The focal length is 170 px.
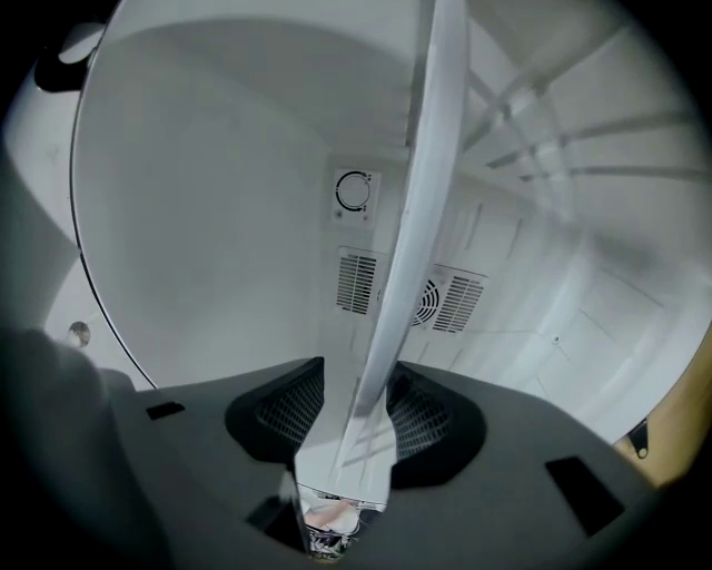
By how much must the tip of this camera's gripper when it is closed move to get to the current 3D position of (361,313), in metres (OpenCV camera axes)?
(0.013, -0.008, 0.129)

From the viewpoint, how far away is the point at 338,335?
264 millimetres

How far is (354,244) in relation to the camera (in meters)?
0.20

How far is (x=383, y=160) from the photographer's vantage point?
0.15m

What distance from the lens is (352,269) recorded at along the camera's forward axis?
21.0cm

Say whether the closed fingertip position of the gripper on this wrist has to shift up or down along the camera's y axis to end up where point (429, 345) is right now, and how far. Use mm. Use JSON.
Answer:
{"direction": "down", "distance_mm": 43}

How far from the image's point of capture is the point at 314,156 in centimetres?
15.7

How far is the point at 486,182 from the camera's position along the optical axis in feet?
0.45

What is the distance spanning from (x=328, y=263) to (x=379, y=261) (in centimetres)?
6.5

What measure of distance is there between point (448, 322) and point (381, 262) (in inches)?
4.96

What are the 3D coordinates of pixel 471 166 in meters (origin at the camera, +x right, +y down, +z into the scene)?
(0.113, -0.114, 0.128)

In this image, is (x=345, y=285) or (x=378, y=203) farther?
(x=345, y=285)

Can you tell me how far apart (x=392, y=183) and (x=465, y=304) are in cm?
17.3

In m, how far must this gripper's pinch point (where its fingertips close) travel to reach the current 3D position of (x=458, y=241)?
0.17

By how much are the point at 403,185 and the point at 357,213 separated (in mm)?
58

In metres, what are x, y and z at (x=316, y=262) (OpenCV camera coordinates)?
(-0.053, -0.026, 0.215)

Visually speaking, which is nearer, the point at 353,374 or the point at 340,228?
the point at 340,228

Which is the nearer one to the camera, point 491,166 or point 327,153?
point 491,166

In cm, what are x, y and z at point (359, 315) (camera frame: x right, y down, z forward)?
(0.4, 4.8, 23.8)

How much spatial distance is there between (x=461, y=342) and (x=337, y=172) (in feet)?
0.92

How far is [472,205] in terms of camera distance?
15.0 centimetres

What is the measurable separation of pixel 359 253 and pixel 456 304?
141 millimetres

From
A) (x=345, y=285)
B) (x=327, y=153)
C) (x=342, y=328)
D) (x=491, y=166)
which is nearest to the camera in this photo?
(x=491, y=166)

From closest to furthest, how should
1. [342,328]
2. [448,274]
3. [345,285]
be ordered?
[448,274] < [345,285] < [342,328]

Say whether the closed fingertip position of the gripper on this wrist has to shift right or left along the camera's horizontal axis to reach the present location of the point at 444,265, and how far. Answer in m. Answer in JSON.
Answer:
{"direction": "right", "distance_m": 0.109}

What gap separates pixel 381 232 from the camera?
0.18m

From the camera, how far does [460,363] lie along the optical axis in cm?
23.7
